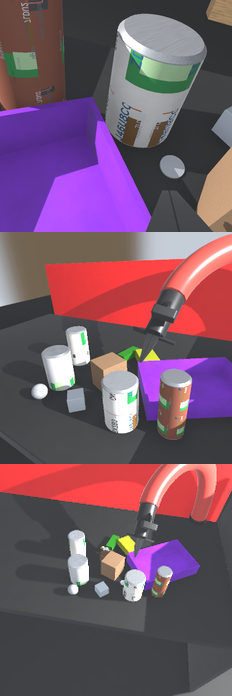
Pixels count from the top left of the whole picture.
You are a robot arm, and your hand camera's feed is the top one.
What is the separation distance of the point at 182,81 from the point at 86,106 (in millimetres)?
86

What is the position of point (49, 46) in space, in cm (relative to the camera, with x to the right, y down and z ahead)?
(-4.4, -4.7, 15.5)

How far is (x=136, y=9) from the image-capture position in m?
2.08

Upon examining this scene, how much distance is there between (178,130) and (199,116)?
0.04 meters

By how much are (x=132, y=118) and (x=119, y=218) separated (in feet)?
0.27

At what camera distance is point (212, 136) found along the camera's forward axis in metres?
0.25

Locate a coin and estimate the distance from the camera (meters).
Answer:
(172, 167), 0.215 meters

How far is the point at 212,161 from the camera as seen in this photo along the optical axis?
0.23 meters

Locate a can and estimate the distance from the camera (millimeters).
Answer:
[151,77], 161 millimeters

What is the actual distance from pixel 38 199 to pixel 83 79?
0.519ft

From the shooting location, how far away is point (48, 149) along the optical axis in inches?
8.35

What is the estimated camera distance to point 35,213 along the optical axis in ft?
0.57

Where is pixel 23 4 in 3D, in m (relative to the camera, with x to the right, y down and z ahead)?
(-0.050, -0.061, 0.129)

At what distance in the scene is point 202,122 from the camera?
0.27 meters

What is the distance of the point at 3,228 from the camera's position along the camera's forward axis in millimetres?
165

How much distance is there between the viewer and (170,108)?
18.7cm
